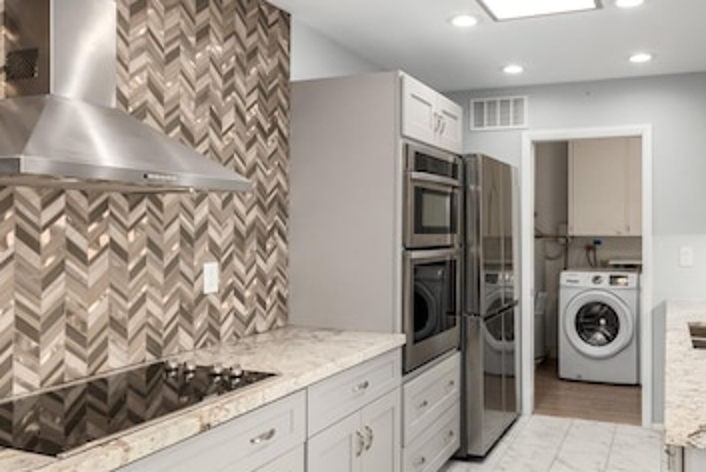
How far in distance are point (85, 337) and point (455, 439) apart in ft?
6.77

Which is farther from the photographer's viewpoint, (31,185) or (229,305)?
(229,305)

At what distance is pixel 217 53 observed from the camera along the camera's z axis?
103 inches

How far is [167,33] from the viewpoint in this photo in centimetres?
239

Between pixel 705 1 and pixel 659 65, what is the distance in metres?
1.11

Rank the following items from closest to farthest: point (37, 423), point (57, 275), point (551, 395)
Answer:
point (37, 423), point (57, 275), point (551, 395)

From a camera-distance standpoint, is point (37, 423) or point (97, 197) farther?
point (97, 197)

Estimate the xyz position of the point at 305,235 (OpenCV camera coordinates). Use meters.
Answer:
(-0.21, -0.01, 2.99)

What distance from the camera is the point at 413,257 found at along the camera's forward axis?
2819mm

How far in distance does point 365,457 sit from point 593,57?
2561mm

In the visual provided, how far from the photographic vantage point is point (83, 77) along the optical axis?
187 centimetres

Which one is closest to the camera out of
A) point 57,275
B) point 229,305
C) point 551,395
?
point 57,275

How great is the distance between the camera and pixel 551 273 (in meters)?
5.88

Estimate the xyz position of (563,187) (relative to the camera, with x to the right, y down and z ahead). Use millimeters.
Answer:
(2165, -502, 5959)

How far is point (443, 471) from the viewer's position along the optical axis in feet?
11.0

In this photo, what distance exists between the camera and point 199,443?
1.71 meters

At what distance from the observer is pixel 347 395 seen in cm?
237

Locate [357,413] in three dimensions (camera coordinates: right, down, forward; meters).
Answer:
(0.03, 0.69, 2.43)

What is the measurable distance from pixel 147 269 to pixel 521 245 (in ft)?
9.00

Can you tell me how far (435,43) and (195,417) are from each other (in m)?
2.42

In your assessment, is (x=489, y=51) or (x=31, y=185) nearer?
(x=31, y=185)

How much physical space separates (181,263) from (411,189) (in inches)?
40.6

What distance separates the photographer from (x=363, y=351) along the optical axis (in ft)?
8.00
